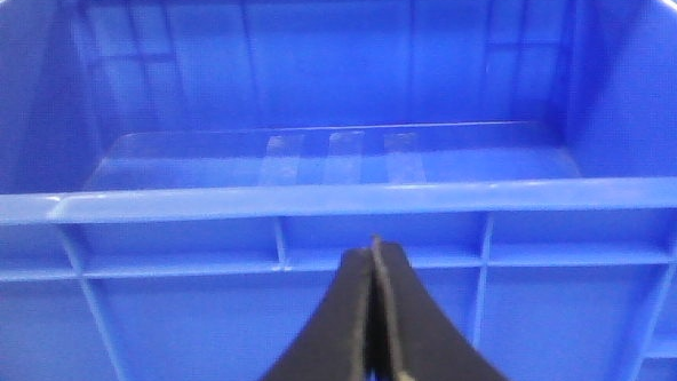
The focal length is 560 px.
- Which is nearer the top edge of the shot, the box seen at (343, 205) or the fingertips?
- the box seen at (343, 205)
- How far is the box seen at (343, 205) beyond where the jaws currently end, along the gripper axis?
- around 5.7 centimetres
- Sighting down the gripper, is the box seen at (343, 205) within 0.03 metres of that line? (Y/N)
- Y
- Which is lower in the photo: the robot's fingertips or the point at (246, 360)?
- the point at (246, 360)
